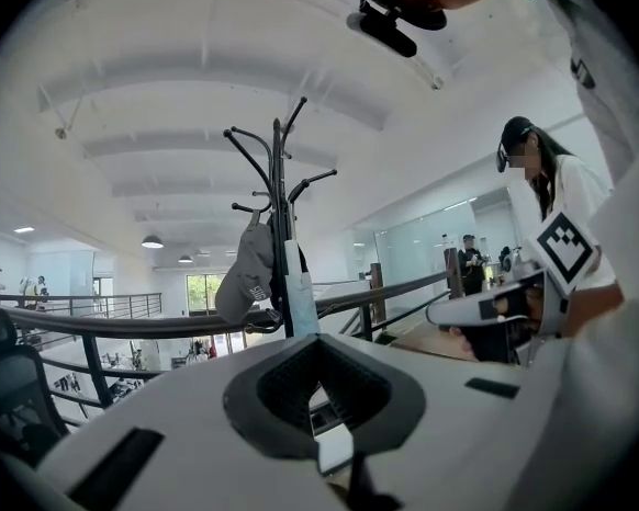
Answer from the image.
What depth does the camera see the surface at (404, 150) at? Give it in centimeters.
228.5 centimeters
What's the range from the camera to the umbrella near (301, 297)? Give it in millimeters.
359 millimeters
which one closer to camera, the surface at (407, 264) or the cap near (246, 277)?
The cap near (246, 277)
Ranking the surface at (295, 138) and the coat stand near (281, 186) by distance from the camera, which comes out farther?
The surface at (295, 138)
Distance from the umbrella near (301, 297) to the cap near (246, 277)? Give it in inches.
5.3 inches
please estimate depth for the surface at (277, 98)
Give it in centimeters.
195.9 centimeters
